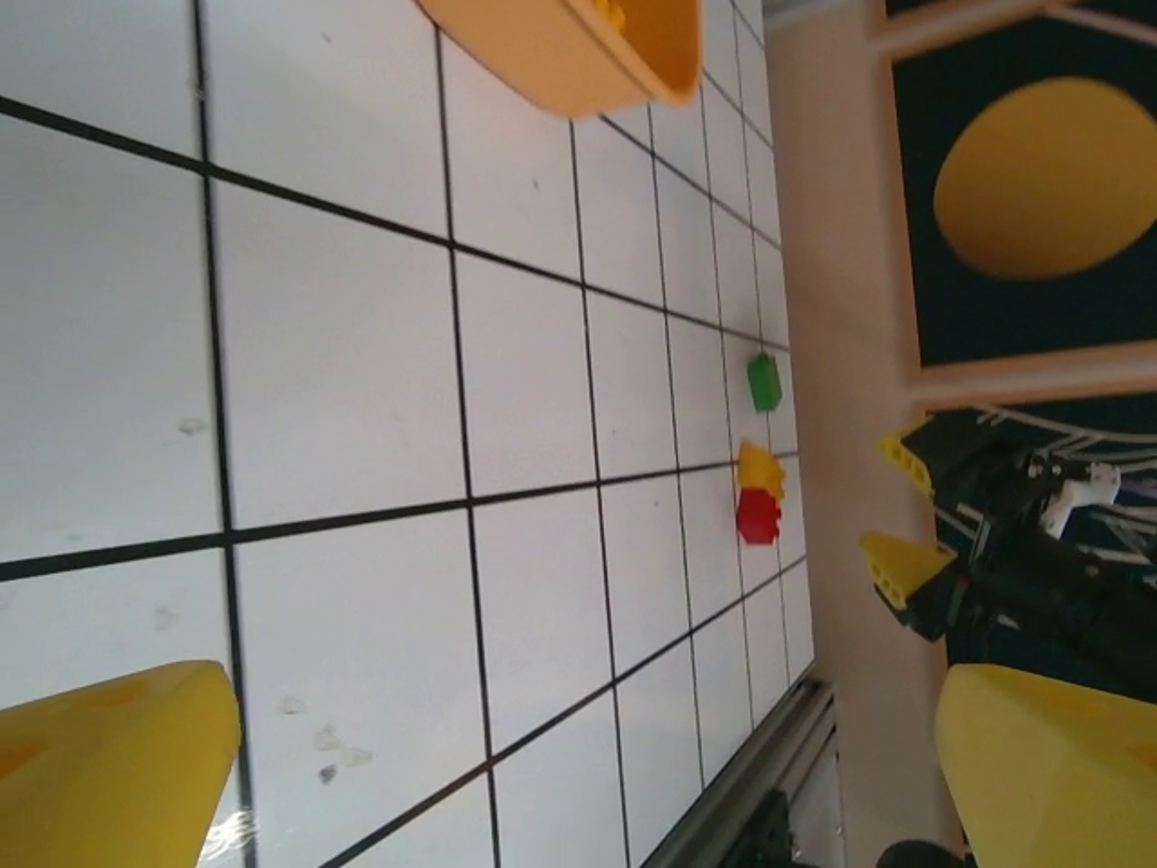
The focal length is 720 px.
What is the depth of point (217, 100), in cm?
19.6
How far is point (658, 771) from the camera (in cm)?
39.3
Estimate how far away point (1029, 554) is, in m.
0.411
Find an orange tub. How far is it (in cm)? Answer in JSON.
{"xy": [581, 58], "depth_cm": 28.3}
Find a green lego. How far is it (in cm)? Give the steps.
Location: (761, 369)
Edges: (759, 355), (770, 410)
Size in pixels = √((770 − 759)² + (410 − 355)²) = 56 px
True size ≈ 4.6 cm
Distance from the camera = focal length × true size / size in pixels = 720 × 4.6 / 56 = 59.1 cm
